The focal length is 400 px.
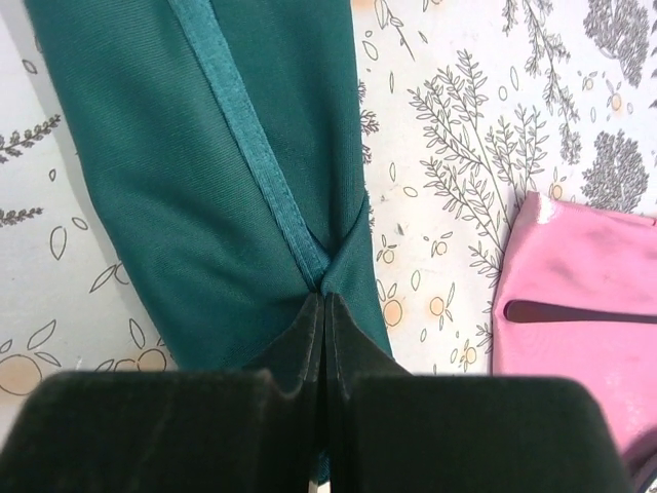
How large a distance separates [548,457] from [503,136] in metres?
0.19

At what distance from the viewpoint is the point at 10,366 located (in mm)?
118

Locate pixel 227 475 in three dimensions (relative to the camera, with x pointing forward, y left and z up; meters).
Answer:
(0.029, 0.007, -0.016)

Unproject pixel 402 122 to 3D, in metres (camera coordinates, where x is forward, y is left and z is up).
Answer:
(0.170, -0.031, 0.054)

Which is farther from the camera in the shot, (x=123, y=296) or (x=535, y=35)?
(x=535, y=35)

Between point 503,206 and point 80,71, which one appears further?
point 503,206

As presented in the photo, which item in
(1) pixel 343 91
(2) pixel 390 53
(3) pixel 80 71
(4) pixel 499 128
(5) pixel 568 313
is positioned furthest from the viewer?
(5) pixel 568 313

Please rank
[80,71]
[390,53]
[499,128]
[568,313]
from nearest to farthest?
1. [80,71]
2. [390,53]
3. [499,128]
4. [568,313]

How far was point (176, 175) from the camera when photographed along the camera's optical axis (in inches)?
4.68

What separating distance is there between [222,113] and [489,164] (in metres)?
0.13

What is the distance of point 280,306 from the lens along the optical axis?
0.14 m

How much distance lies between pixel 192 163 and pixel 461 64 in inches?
5.20

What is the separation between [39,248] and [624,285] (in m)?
0.28

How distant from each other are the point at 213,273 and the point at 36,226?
53 mm

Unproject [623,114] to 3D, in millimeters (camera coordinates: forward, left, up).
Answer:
(234, -173, 80)

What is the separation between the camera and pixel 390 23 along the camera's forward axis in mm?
165

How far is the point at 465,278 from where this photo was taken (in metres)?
0.19

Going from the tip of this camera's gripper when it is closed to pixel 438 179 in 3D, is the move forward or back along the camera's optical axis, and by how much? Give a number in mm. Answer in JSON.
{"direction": "forward", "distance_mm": 31}

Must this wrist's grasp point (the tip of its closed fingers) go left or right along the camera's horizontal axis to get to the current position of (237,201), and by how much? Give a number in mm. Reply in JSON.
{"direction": "left", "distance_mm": 27}

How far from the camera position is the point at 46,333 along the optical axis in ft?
0.40

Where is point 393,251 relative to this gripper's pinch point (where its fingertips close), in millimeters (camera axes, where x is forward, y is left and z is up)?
(23, -29, 19)

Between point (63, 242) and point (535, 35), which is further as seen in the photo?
point (535, 35)

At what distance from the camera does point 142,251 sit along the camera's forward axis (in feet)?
0.40

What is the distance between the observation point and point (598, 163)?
22.8 centimetres

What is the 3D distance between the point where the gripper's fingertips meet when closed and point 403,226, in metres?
0.05

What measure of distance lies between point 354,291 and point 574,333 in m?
0.15

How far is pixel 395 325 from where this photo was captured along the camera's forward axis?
17.5 centimetres
